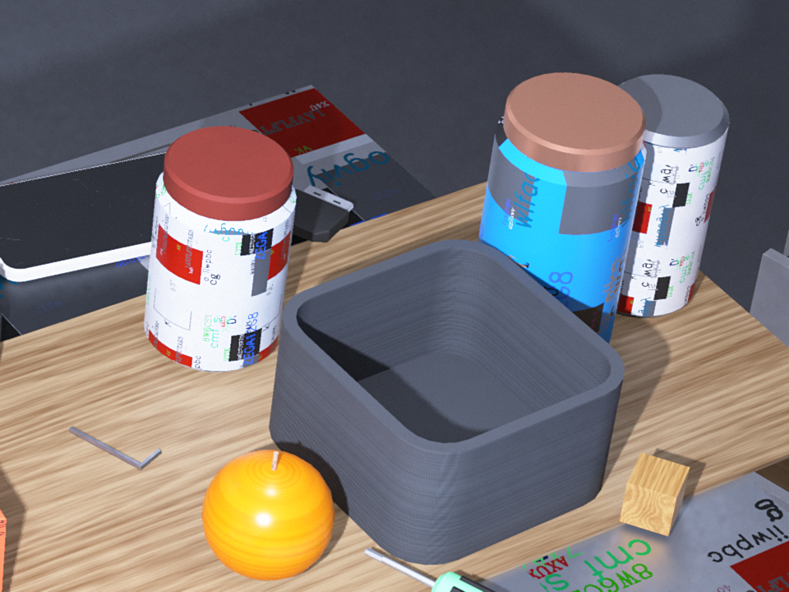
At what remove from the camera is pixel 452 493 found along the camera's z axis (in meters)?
1.745

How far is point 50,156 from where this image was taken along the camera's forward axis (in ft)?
10.929

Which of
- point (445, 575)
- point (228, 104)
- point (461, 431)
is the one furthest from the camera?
point (228, 104)

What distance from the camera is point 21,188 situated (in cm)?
197.3

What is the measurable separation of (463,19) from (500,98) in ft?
0.457

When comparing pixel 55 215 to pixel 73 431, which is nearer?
pixel 73 431

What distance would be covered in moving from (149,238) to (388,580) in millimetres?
288

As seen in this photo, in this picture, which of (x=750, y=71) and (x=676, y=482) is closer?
(x=676, y=482)

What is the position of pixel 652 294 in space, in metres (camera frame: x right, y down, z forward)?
(0.140, -0.001, 1.938)

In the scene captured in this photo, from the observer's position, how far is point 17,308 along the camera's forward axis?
1901 millimetres

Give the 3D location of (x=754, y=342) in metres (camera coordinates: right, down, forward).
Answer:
(0.197, 0.025, 1.947)

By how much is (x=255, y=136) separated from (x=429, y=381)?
16.1 centimetres

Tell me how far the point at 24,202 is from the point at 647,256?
0.344 m

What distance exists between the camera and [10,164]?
3.314 metres

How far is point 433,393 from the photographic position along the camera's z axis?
1.875 meters

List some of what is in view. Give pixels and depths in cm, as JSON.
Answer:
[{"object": "jar", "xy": [567, 189], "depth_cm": 182.5}, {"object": "bin", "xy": [445, 382], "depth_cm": 188.4}]

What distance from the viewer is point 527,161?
1.831 metres

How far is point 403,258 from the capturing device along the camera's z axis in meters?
1.847
